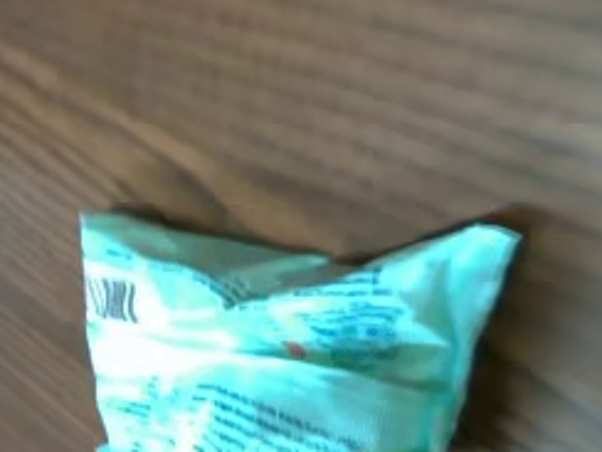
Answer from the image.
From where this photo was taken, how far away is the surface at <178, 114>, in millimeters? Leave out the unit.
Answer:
212
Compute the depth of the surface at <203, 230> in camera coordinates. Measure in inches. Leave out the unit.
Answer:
8.4
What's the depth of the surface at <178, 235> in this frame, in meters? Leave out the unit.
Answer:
0.203
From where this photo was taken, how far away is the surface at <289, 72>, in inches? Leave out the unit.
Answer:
7.5
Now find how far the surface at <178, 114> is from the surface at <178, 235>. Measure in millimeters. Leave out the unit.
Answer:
33
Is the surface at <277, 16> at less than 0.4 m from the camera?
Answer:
yep
